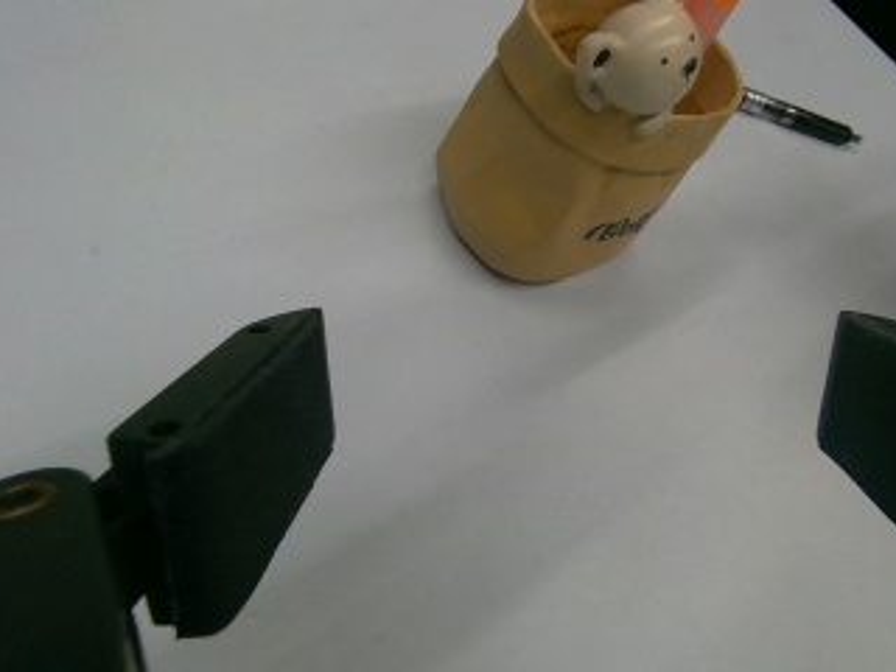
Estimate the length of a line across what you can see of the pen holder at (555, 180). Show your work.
True size ≈ 7.0 cm
Edge pixels: (477, 84), (668, 191)
Size in pixels = √((668 - 477)² + (191 - 84)²) = 219 px
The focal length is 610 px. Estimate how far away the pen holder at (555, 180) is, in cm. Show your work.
Distance from the camera = focal length × true size / size in pixels = 610 × 7.0 / 219 = 19.5 cm
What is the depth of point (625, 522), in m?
0.187
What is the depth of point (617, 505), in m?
0.189
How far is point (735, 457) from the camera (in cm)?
21.6
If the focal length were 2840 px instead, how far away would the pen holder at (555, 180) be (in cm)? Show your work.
Distance from the camera = focal length × true size / size in pixels = 2840 × 7.0 / 219 = 90.8 cm
